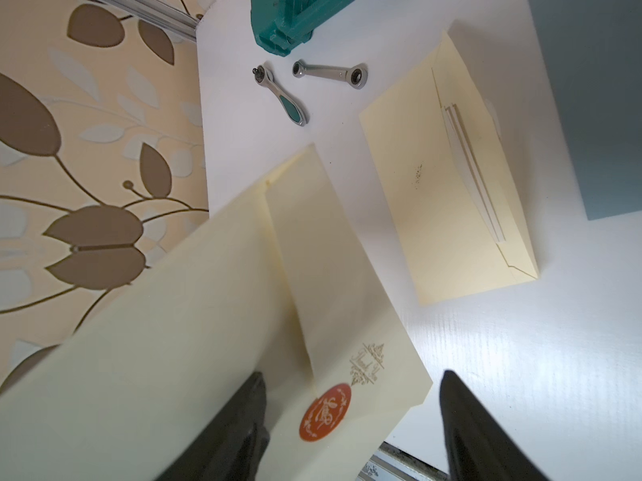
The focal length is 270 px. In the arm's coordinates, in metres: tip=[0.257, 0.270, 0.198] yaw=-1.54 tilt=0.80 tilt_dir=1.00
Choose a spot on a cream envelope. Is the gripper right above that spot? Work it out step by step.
Cream envelope: at (145, 353)
Where the gripper would land: (490, 290)
Offset right in the image ≈ -0.036 m
Offset up in the image ≈ 0.019 m (as if seen from straight overhead; perspective puts the point's pixel below the landing spot)
Image right, in the arm's axes = (cos(yaw), sin(yaw)) = (cos(-1.54), sin(-1.54)) = (0.031, -1.000)
Image up, in the arm's axes = (-sin(yaw), cos(yaw)) = (1.000, 0.031)
Move = offset right × image right + offset up × image up = -0.036 × (0.031, -1.000) + 0.019 × (1.000, 0.031) = (0.018, 0.037) m
Target = tip + move = (0.257, 0.270) + (0.018, 0.037) = (0.275, 0.307) m
Length of the move = √(0.018² + 0.037²) = 0.041 m
Lined up (within 0.02 m)? 0.041 ≥ 0.02, so no
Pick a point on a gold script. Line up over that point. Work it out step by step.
Gold script: at (368, 364)
Where the gripper would land: (490, 290)
Offset right in the image ≈ -0.019 m
Offset up in the image ≈ -0.011 m
Image right, in the arm's axes = (cos(yaw), sin(yaw)) = (cos(-1.54), sin(-1.54)) = (0.031, -1.000)
Image up, in the arm's axes = (-sin(yaw), cos(yaw)) = (1.000, 0.031)
Move = offset right × image right + offset up × image up = -0.019 × (0.031, -1.000) + (-0.011) × (1.000, 0.031) = (-0.012, 0.019) m
Target = tip + move = (0.257, 0.270) + (-0.012, 0.019) = (0.245, 0.289) m
Length of the move = √((-0.012)² + 0.019²) = 0.022 m
Lined up to begin with (within 0.02 m)? 0.022 ≥ 0.02, so no
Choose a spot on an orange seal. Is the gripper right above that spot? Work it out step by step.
Orange seal: at (326, 412)
Where the gripper would land: (490, 290)
Offset right in the image ≈ -0.025 m
Offset up in the image ≈ -0.025 m
Image right, in the arm's axes = (cos(yaw), sin(yaw)) = (cos(-1.54), sin(-1.54)) = (0.031, -1.000)
Image up, in the arm's axes = (-sin(yaw), cos(yaw)) = (1.000, 0.031)
Move = offset right × image right + offset up × image up = -0.025 × (0.031, -1.000) + (-0.025) × (1.000, 0.031) = (-0.026, 0.024) m
Target = tip + move = (0.257, 0.270) + (-0.026, 0.024) = (0.231, 0.294) m
Length of the move = √((-0.026)² + 0.024²) = 0.035 m
Lined up (within 0.02 m)? 0.035 ≥ 0.02, so no
